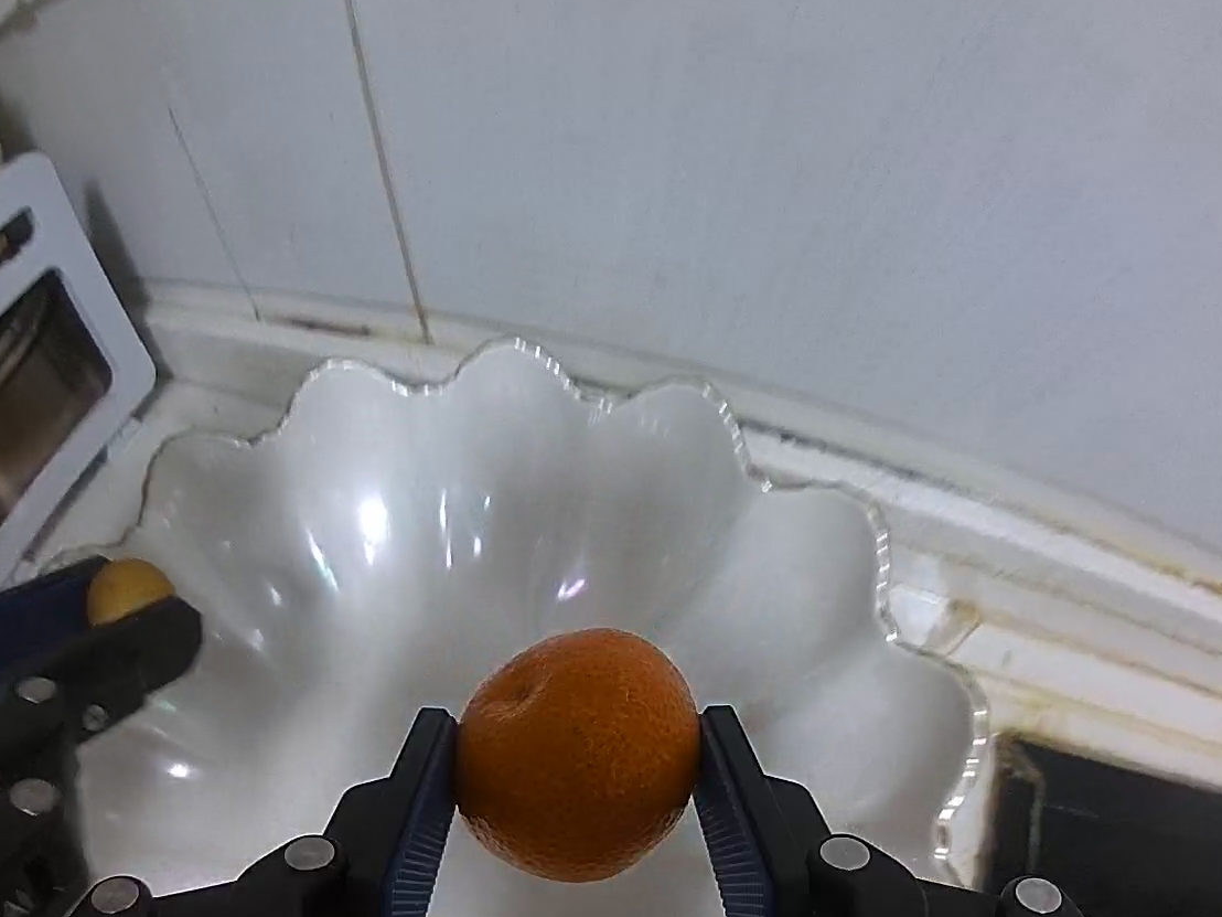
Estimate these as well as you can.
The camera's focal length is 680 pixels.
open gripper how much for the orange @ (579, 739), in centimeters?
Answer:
4.4 cm
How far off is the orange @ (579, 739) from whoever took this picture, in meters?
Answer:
0.101 m
